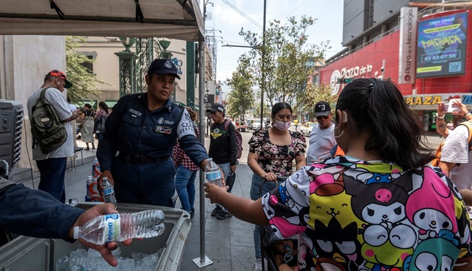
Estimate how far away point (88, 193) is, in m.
3.781
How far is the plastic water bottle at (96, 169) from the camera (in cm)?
400.4
